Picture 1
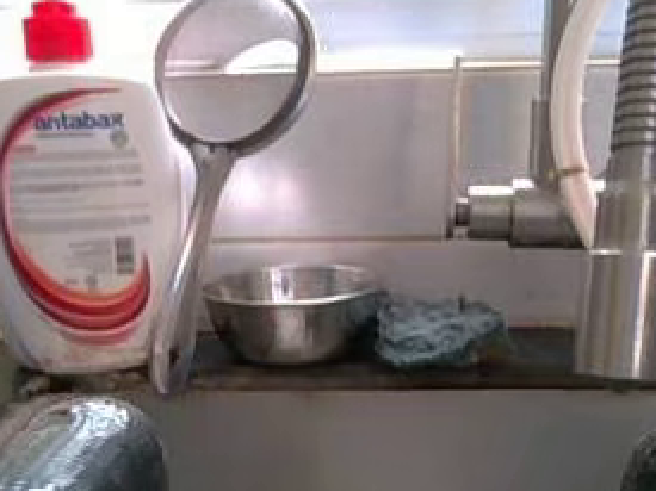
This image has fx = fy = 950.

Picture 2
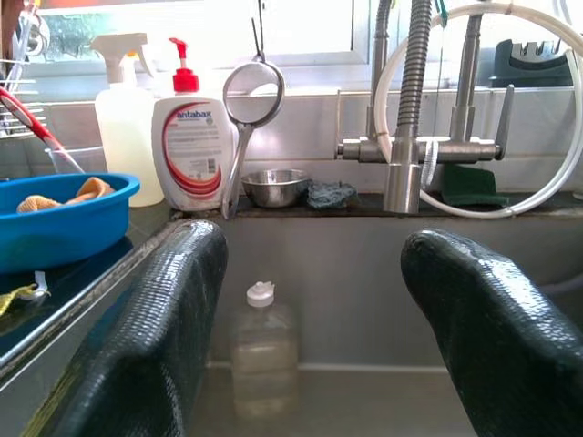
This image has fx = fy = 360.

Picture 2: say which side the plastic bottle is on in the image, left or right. left
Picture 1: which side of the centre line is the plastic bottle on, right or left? left
